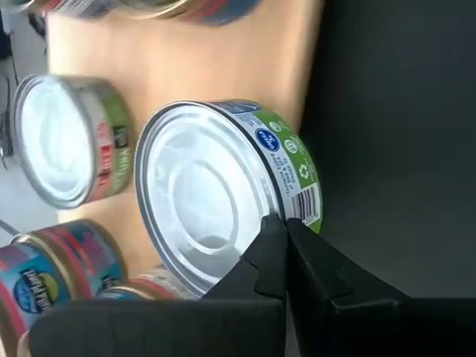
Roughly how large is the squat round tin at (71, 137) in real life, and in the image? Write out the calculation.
Actual size ≈ 7.8 cm
Edge pixels: (68, 77), (76, 206)
Size in the image = √((76 - 68)² + (206 - 77)²) = 129 px
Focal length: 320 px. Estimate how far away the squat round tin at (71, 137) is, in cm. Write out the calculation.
Depth = focal length × actual size / size in the image = 320 × 7.8 / 129 = 19.3 cm
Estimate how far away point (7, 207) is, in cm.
233.3
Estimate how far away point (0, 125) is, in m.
2.047
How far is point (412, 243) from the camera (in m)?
0.176
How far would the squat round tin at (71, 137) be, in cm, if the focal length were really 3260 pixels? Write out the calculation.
Depth = focal length × actual size / size in the image = 3260 × 7.8 / 129 = 197.1 cm
